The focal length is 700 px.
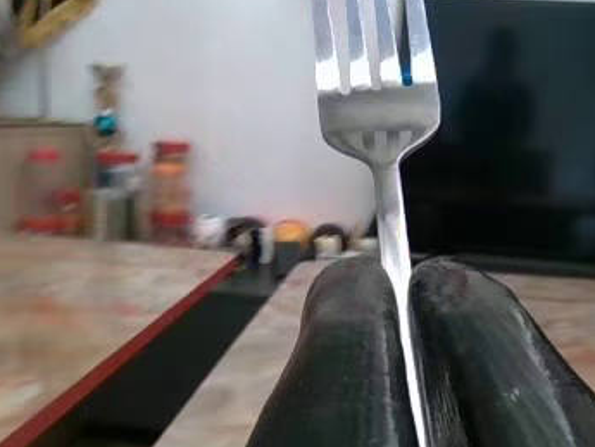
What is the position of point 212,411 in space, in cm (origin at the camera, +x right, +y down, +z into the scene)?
(-6.0, 13.6, 50.1)

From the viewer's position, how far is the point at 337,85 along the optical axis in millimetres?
126

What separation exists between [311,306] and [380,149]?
0.042 meters

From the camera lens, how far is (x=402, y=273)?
103 mm

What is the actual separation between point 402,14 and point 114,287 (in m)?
0.777

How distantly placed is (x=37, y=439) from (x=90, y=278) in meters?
0.432

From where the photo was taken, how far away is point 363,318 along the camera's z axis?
0.078 meters

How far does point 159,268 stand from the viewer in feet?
3.122

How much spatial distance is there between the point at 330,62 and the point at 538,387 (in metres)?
0.080

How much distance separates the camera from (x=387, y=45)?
0.130 meters

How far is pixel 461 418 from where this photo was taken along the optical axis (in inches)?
2.56

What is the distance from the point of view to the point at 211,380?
1.827ft

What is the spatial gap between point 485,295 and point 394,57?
0.062m

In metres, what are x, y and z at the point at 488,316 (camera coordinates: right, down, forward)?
(0.021, 0.010, 0.075)

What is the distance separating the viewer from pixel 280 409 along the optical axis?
2.63 inches

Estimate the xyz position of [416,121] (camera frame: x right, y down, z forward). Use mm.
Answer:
(21, -18, 121)

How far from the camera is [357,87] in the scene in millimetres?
124
